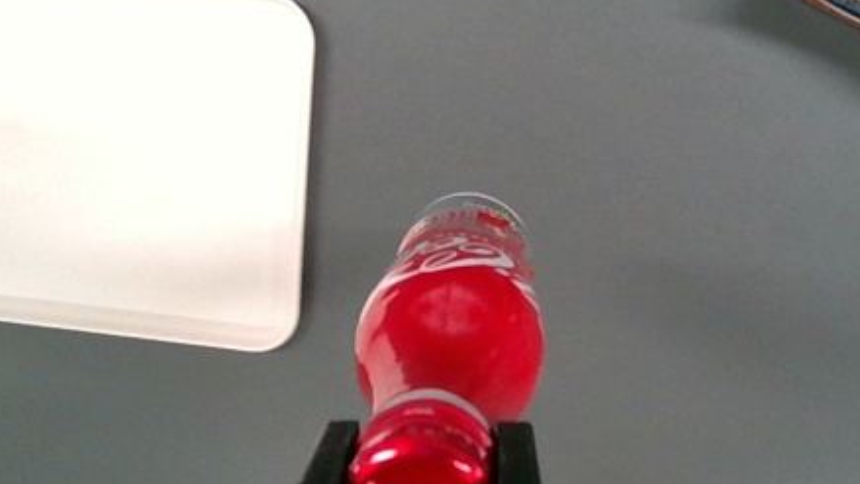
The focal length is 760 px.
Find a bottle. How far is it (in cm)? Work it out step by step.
Pixel: (449, 332)
Opposite edges: (358, 356), (524, 409)
Apparent size = √((524 − 358)² + (409 − 356)²) = 174 px
Real size ≈ 4.4 cm
Depth = focal length × real size / apparent size = 760 × 4.4 / 174 = 19.2 cm
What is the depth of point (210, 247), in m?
0.575
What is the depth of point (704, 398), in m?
0.576
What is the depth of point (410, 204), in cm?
56.3
